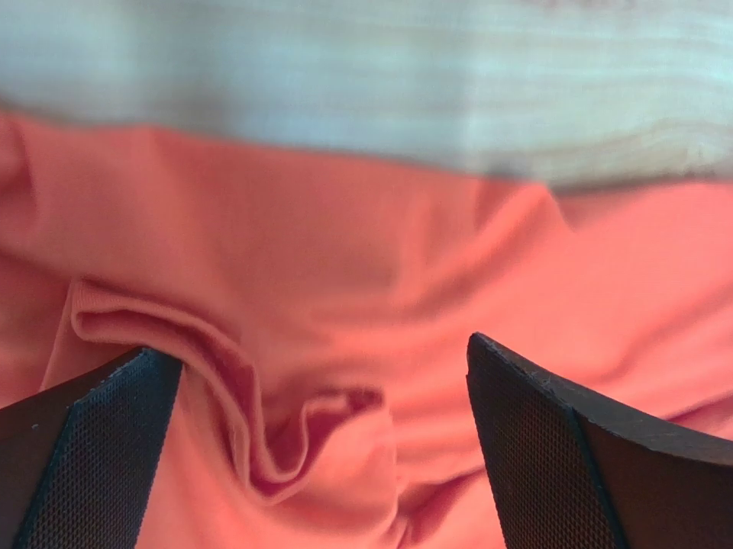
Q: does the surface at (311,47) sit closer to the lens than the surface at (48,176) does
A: no
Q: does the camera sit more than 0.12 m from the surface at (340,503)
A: yes
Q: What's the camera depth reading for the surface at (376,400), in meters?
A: around 0.198 m
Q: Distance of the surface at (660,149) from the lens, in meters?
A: around 0.232 m
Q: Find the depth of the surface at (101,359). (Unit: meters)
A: around 0.138 m
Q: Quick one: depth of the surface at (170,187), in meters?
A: around 0.136 m
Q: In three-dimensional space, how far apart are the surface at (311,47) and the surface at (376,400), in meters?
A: around 0.130 m
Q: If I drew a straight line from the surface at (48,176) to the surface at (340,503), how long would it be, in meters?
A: around 0.163 m
